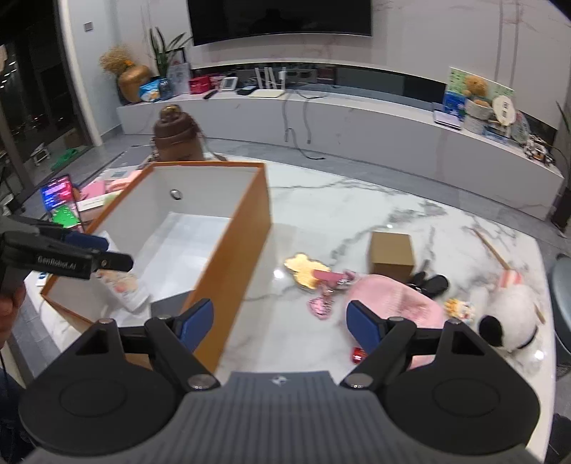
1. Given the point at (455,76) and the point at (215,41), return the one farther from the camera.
The point at (215,41).
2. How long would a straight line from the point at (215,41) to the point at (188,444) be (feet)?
Roughly 6.3 feet.
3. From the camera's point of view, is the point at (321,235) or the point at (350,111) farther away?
The point at (350,111).
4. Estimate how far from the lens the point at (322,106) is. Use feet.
Roughly 4.2 feet.
